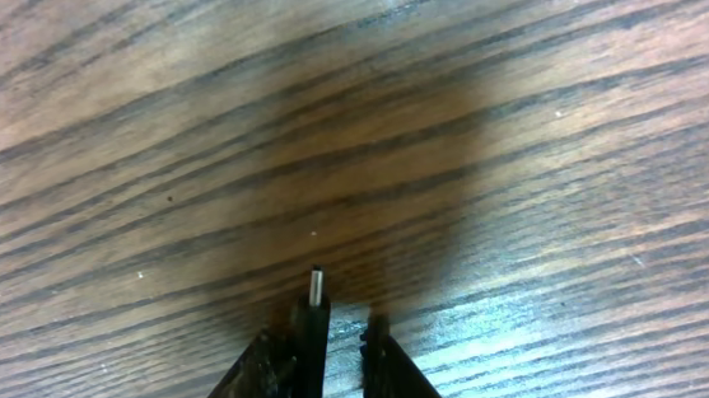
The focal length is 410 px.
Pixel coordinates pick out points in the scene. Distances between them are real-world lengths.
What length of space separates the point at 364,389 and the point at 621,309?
6.2cm

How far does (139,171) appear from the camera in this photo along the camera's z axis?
0.279ft

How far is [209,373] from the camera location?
0.328 ft

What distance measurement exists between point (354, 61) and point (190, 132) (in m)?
0.04

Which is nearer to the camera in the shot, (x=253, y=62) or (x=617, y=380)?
(x=253, y=62)

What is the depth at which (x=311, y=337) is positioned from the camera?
90 mm

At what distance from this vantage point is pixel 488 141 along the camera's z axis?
0.275ft

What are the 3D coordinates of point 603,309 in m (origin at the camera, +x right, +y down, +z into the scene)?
(0.056, 0.025, 0.095)

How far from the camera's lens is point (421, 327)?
0.10m

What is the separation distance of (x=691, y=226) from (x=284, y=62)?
90 millimetres

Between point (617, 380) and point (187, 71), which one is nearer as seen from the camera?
point (187, 71)

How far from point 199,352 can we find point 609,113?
10.4 centimetres

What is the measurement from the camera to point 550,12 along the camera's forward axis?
0.08 m

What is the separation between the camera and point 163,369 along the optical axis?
0.327 feet

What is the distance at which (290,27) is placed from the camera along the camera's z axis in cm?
7.7

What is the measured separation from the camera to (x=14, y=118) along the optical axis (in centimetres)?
8.2

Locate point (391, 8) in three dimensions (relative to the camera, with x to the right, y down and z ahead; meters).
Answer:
(0.007, -0.035, 0.076)

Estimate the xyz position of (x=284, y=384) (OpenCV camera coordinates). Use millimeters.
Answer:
(-14, 38, 83)

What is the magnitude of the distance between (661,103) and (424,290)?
5.9cm

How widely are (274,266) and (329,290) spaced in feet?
0.04
